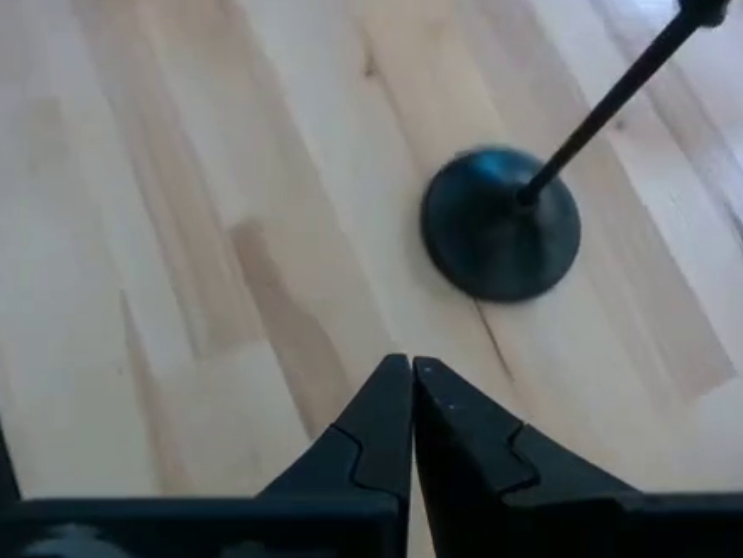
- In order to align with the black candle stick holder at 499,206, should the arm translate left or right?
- Right.
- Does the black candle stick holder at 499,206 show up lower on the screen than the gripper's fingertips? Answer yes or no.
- No.
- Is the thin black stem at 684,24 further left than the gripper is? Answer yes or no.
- No.
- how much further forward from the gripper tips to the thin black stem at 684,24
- 3.7 cm.
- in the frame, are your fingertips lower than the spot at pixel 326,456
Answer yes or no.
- No.
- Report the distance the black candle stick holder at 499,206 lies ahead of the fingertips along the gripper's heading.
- 12.8 cm.
